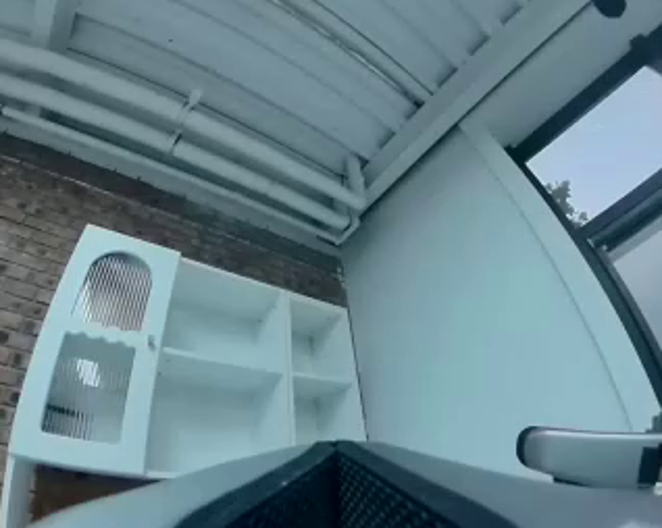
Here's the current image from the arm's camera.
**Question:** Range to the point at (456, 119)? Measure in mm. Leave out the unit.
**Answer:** 1549

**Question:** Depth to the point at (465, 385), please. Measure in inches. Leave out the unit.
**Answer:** 42.8

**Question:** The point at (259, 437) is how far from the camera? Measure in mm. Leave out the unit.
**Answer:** 950

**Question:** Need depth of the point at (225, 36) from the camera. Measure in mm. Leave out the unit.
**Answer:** 1307

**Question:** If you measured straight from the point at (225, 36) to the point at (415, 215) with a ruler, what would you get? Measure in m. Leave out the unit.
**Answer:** 1.308

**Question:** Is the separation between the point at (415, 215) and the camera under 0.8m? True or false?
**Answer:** false

